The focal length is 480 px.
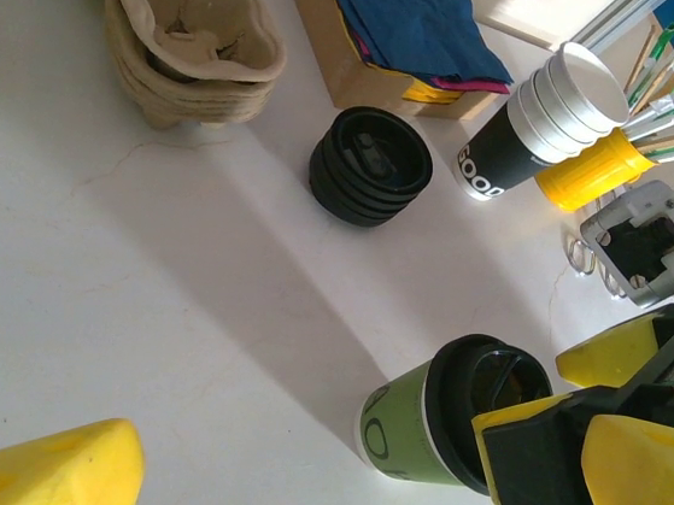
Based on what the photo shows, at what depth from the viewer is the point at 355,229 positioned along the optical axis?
1.361ft

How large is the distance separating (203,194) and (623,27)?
0.784 m

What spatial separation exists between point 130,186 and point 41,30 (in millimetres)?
135

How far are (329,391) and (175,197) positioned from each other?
0.585 feet

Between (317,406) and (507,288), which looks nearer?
(317,406)

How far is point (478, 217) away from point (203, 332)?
0.321 m

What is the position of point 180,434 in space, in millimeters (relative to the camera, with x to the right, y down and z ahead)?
(-93, 108, 282)

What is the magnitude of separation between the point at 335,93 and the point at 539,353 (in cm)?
32.8

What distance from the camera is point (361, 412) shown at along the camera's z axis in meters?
0.342

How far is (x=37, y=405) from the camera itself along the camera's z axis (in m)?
0.255

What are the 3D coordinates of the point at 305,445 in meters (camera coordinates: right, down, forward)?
(-0.021, 0.129, 0.315)

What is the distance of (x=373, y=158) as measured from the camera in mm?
392

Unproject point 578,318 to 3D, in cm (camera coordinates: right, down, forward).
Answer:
(27.2, 7.5, 52.1)

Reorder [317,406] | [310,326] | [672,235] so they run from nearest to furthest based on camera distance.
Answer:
[672,235]
[317,406]
[310,326]

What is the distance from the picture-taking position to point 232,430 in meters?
0.296

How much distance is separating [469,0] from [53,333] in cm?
54.6

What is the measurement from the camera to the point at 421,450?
25.8 cm

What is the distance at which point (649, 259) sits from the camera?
0.163 m

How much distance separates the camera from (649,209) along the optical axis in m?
0.161

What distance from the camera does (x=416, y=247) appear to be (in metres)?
0.442

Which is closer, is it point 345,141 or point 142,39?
point 142,39

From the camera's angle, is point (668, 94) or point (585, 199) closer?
point (668, 94)

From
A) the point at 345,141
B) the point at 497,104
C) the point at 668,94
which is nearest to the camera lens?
the point at 345,141
